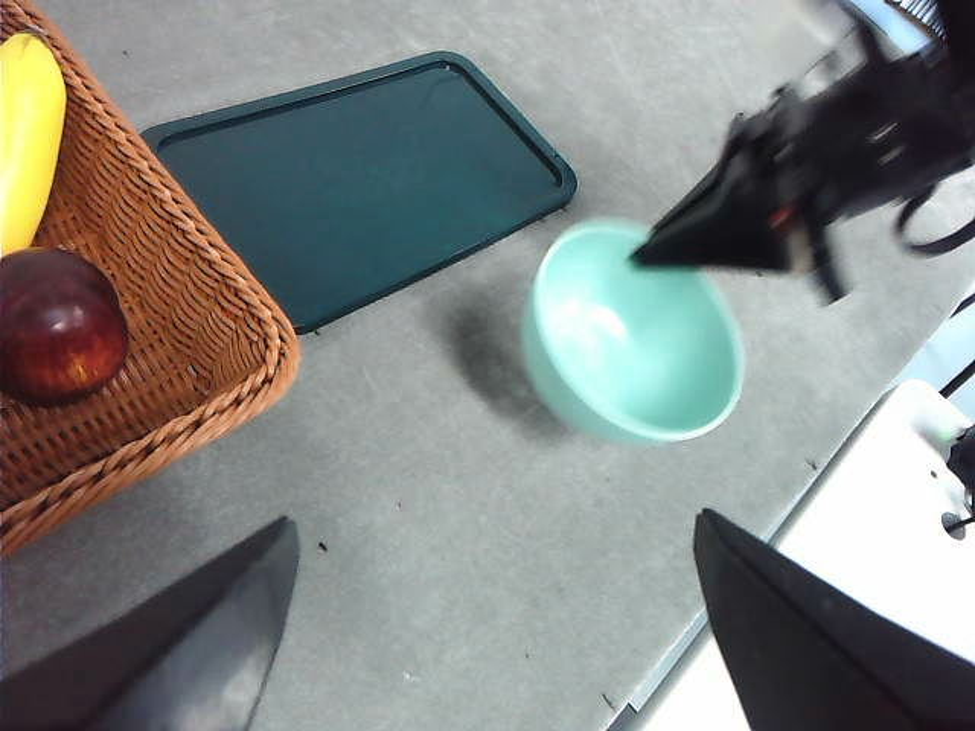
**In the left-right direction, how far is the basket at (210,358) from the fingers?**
Left: 14.3 cm.

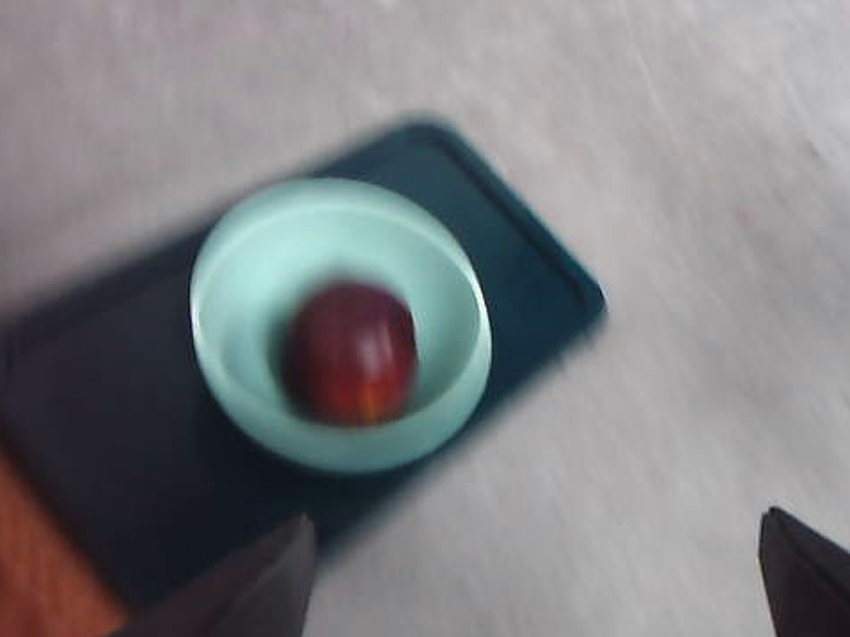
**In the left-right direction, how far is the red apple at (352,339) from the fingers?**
Left: 8.0 cm.

